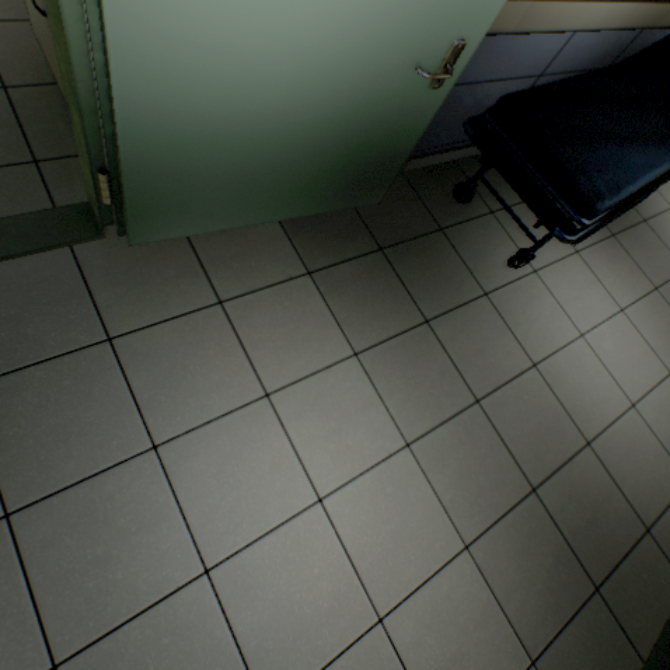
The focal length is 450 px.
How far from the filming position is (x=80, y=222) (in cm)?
204

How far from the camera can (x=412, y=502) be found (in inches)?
80.9

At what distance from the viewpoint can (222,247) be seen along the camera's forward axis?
7.43 feet

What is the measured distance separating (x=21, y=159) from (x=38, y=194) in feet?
0.72

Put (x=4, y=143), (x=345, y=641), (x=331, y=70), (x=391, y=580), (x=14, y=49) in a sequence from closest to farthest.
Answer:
(x=331, y=70)
(x=345, y=641)
(x=391, y=580)
(x=4, y=143)
(x=14, y=49)

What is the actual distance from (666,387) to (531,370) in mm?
1058

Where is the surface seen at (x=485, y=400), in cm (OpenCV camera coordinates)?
(80, 34, 241)

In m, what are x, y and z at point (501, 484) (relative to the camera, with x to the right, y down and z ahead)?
(0.82, 0.72, 2.24)

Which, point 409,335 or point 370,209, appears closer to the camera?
point 409,335

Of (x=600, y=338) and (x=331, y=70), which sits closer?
(x=331, y=70)

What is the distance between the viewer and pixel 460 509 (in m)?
2.11

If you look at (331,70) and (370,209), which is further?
(370,209)

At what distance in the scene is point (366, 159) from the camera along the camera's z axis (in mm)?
2221

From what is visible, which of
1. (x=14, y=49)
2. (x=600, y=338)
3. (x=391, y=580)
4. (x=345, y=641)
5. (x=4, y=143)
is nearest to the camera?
(x=345, y=641)

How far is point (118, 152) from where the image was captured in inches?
62.0

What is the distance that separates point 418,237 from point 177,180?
1.49 m

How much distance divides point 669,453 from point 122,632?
2928mm

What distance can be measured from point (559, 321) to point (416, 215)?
1.13 meters

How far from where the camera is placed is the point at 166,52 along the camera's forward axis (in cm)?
130

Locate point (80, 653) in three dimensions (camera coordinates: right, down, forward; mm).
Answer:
(-817, 1019, 1497)

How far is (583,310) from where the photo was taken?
2.95 meters

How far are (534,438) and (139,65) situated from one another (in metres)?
2.40

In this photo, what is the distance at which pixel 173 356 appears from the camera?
1.97m
